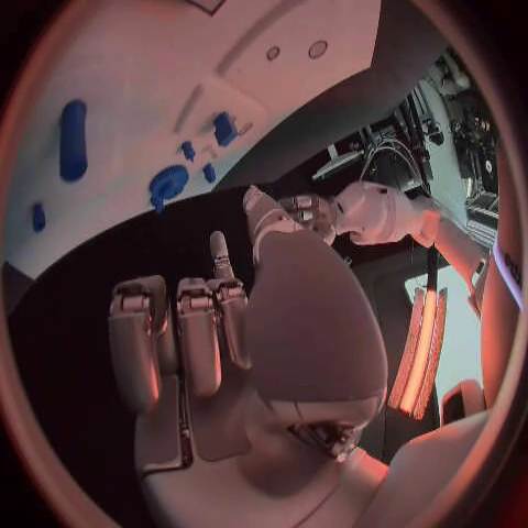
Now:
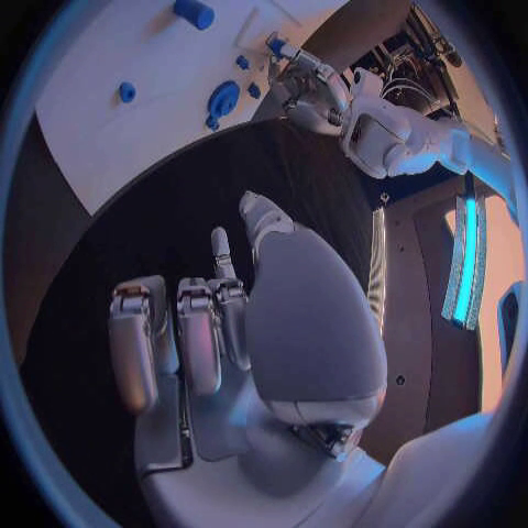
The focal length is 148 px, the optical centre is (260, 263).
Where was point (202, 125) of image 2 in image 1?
[146, 204]
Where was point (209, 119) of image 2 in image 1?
[153, 199]
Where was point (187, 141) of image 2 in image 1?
[131, 215]
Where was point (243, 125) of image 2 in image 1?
[202, 195]
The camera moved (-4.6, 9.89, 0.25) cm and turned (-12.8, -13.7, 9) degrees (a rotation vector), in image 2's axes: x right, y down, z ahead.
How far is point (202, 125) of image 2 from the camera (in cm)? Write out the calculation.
In image 1: (146, 204)
Lens distortion: too large to triangulate
Depth by eye ~ 21.0 cm
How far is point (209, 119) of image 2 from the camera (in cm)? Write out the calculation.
In image 1: (153, 199)
Lens distortion: too large to triangulate
Depth by eye ~ 20.3 cm
